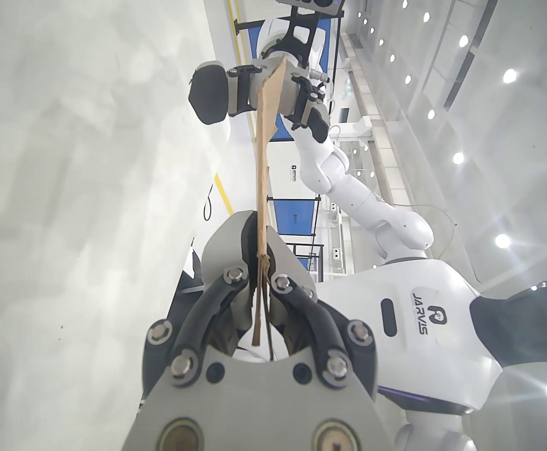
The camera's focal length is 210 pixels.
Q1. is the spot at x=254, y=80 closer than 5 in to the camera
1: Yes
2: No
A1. 2

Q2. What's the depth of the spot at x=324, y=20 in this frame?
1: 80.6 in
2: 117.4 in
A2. 1

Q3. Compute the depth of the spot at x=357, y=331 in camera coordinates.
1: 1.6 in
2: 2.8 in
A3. 2

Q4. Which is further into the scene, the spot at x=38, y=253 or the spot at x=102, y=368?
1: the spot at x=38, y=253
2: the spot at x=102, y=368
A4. 2

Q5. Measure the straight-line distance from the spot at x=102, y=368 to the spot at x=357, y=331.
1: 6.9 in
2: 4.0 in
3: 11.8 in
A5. 3

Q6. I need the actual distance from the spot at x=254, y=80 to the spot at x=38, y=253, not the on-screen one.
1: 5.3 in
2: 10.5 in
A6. 2

